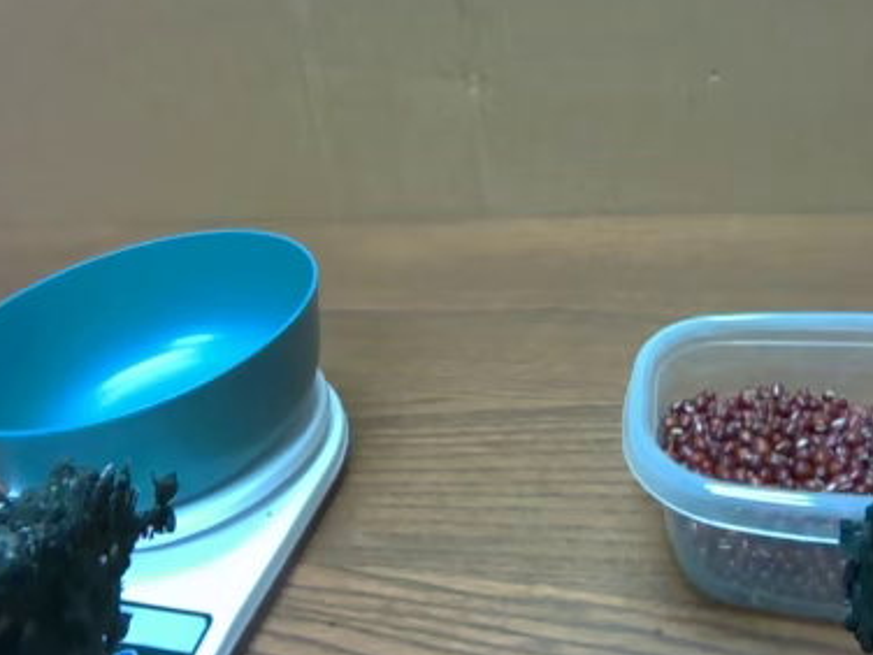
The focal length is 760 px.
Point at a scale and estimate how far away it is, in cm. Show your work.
Position in the image: (203, 574)
Edges: (196, 503), (289, 560)
Apparent size = √((289 - 196)² + (560 - 503)²) = 109 px
True size ≈ 4.6 cm
Distance from the camera = focal length × true size / apparent size = 760 × 4.6 / 109 = 32.1 cm
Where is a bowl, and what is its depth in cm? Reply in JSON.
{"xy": [135, 368], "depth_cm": 40.6}
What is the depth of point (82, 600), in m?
0.085
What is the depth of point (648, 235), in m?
0.587
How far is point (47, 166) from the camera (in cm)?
74.2
